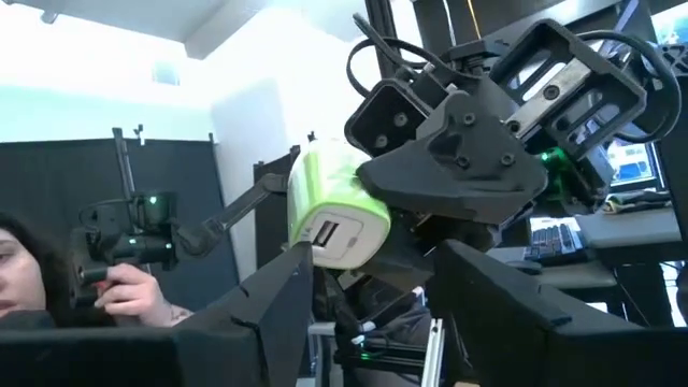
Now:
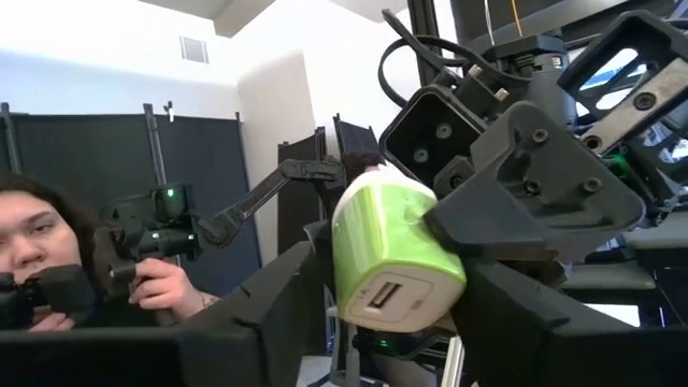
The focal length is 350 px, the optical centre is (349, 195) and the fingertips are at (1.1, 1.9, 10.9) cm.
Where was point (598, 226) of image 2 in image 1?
[510, 191]
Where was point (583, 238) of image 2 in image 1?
[499, 202]
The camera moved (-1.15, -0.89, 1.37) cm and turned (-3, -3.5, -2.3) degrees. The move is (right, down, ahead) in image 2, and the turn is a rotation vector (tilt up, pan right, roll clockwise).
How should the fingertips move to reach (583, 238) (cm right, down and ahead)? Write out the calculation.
In image 1: (499, 202)
Lens distortion: small
Corrected for the turn = (499, 202) rotated by (3, 3.5, 2.3) degrees = (525, 190)
Parallax in x = 525 - 583 = -58 px
Pixels from centre = 525 - 349 = 176 px
Depth = (focal length * move right - pixels from centre * move ahead) / parallax = (350 * (-1.15) - 176 * 1.37) / (-58) = (-402.5 - 241.12) / (-58) = -643.62 / (-58) = 11.1 cm
Right of the camera = (x - centre x) * depth / focal length = (583 - 349) * 11.1 / 350 = 7.4 cm
Down from the camera = (y - centre y) * depth / focal length = (238 - 195) * 11.1 / 350 = 1.4 cm
From the fingertips = (right, down, depth) - fingertips = (7.4, 1.4, 11.1) - (1.1, 1.9, 10.9) = (6.3, -0.5, 0.2) cm
Would the fingertips close on that exact spot? no
